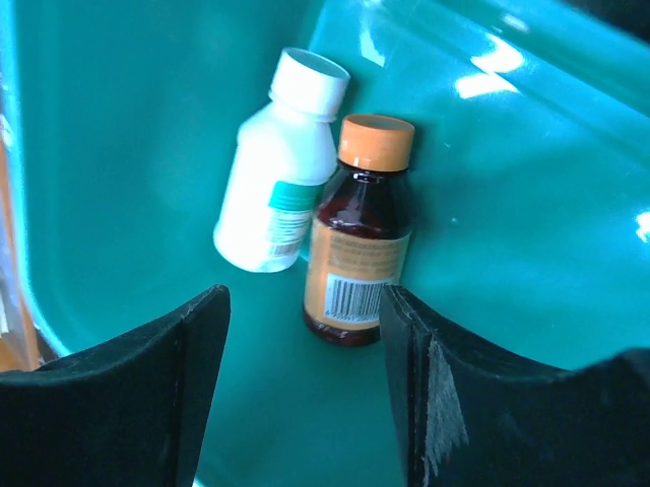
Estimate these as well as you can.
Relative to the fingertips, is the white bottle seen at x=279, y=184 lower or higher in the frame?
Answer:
higher
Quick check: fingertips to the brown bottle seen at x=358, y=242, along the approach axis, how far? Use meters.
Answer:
around 0.022 m
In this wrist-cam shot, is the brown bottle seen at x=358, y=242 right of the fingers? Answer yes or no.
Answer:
yes
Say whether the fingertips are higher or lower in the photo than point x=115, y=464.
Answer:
higher
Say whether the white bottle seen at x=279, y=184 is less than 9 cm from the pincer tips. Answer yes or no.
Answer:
yes
